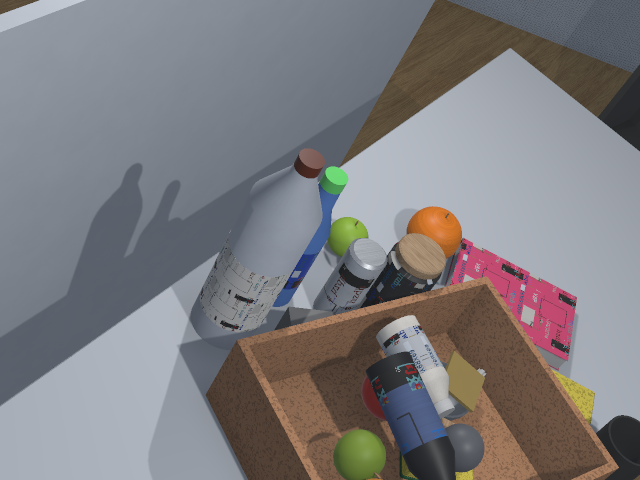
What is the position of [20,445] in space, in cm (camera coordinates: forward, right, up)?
(110.9, -32.4, -22.2)

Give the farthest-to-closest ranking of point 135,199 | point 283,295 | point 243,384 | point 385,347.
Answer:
point 135,199, point 283,295, point 385,347, point 243,384

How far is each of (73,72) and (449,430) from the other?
59.6 centimetres

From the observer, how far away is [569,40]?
12.194 feet

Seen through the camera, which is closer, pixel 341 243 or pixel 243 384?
pixel 243 384

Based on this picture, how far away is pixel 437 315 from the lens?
138.5 centimetres

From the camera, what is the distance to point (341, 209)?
1.542 m

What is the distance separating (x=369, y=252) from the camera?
1309 mm

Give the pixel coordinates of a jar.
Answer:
(407,270)

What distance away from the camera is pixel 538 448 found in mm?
1348

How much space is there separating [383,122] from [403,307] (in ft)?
5.876

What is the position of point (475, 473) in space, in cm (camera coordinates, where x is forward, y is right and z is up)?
(131.7, 20.0, -30.0)

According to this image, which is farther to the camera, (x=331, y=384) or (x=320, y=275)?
(x=320, y=275)

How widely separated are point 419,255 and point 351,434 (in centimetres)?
26.4

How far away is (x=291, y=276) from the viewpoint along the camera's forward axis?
1323 mm

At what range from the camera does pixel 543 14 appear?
11.953 ft

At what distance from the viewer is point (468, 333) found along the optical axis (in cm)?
142.1

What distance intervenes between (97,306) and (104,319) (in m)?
0.085
